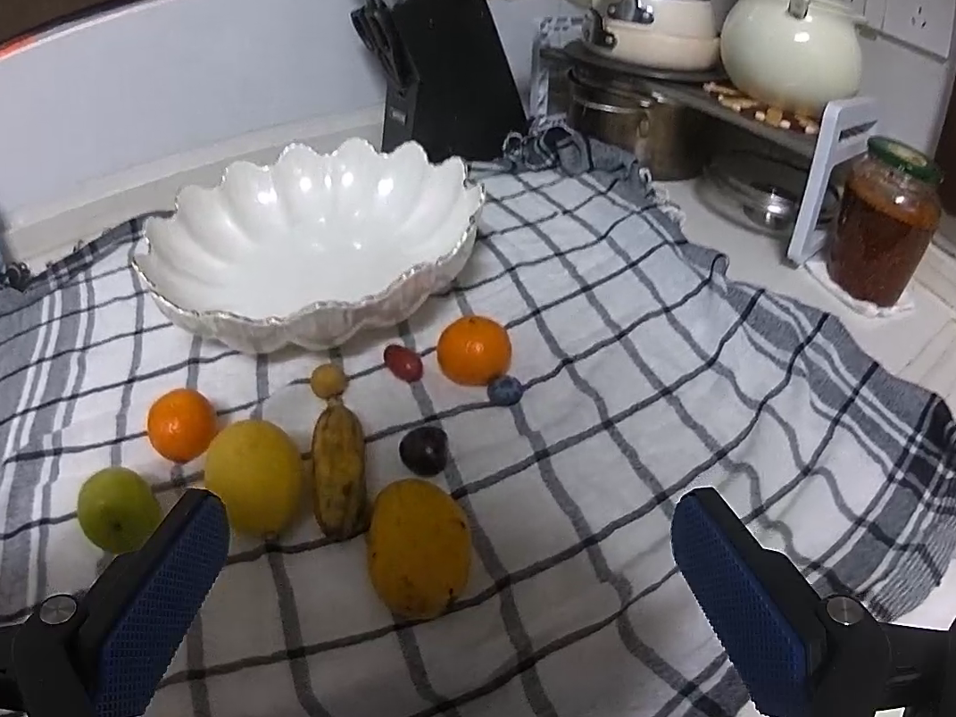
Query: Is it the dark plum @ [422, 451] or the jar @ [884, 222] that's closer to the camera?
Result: The dark plum.
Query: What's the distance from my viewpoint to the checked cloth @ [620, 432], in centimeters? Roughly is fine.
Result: 32 cm.
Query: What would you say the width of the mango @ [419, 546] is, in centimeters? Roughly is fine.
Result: 5 cm.
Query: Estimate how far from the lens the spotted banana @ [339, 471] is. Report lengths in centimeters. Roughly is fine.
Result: 28 cm.
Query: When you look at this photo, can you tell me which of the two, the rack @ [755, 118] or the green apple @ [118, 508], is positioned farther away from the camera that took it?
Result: The rack.
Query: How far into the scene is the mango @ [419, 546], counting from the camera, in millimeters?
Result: 235 mm.
